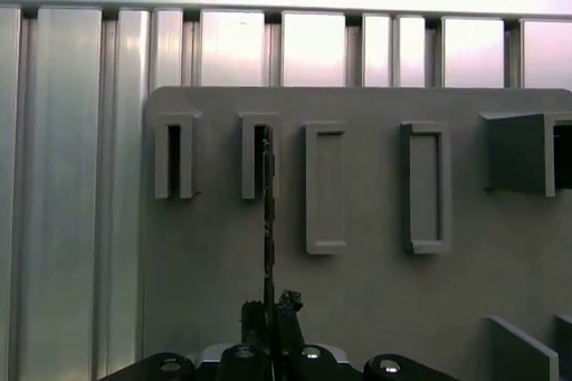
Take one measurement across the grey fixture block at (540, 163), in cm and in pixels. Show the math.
True span ≈ 3.2 cm
Edge pixels: (540, 113), (540, 194)
Apparent span = 194 - 113 = 81 px
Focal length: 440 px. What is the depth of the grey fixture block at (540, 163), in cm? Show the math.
Distance from the camera = focal length * true span / apparent span = 440 * 3.2 / 81 = 17.4 cm
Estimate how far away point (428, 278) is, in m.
0.21
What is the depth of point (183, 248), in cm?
20.6
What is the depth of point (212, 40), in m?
0.21
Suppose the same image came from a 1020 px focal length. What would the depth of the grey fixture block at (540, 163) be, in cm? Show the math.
Distance from the camera = focal length * true span / apparent span = 1020 * 3.2 / 81 = 40.3 cm
